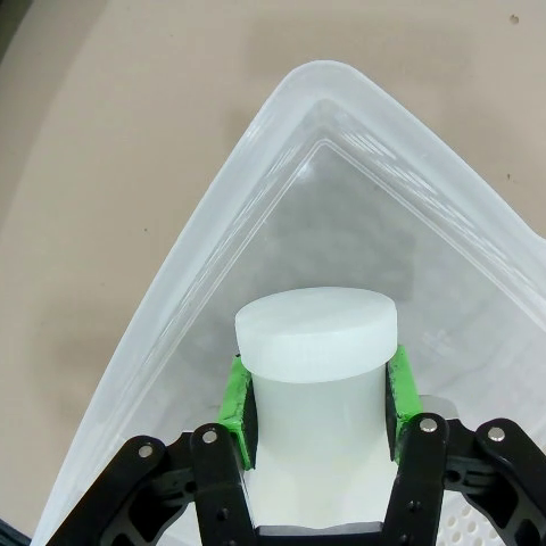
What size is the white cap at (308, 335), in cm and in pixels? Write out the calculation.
Real span ≈ 4.7 cm
Opposite edges: (238, 339), (396, 331)
Span in pixels = √((396 − 238)² + (339 − 331)²) = 158 px
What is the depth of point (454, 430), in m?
0.102
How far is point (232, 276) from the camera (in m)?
0.158
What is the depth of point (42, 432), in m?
0.201
